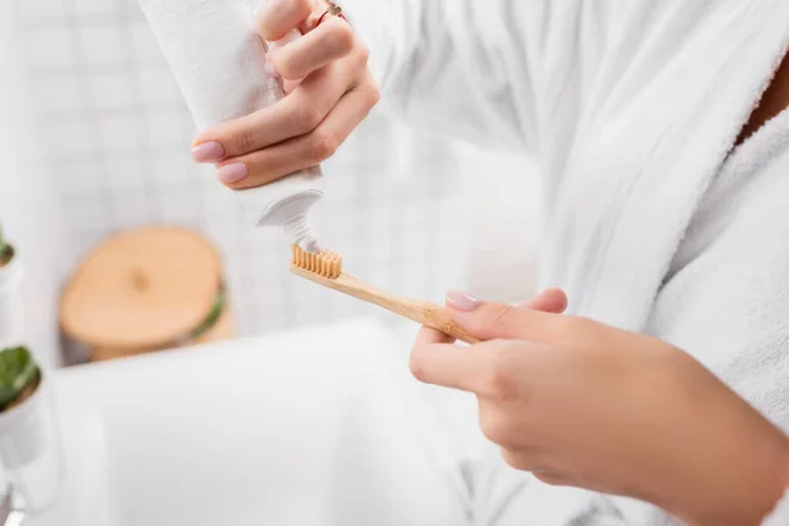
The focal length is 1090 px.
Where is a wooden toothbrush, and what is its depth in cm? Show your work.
Pixel: (371, 295)
Endpoints: (293, 257), (478, 339)
Span in the image = sqrt((478 - 293)**2 + (339 - 257)**2) = 202 px
Actual span ~ 10.5 cm
Depth = focal length * actual span / span in the image = 1090 * 10.5 / 202 = 56.7 cm
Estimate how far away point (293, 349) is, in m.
0.843
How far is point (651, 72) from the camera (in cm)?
64.2
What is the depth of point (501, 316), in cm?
50.8
